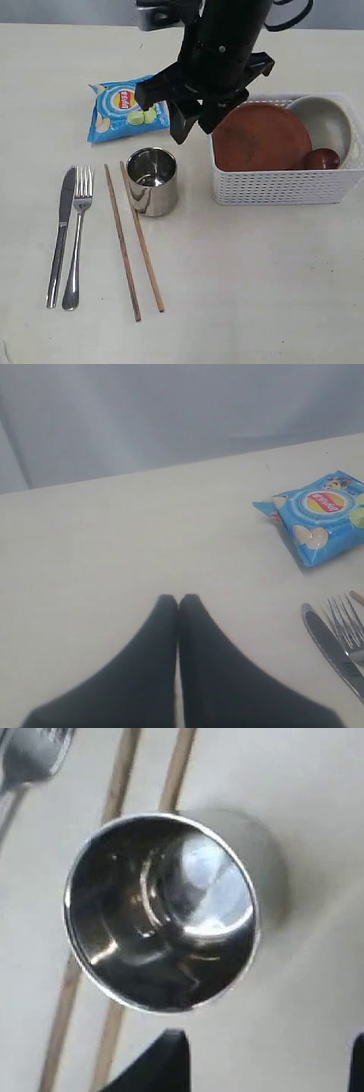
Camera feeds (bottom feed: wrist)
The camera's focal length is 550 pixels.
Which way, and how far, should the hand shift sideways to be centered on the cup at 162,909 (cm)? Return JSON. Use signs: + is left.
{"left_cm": 4.3}
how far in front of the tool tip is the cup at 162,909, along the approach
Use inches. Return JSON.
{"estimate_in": 5.7}
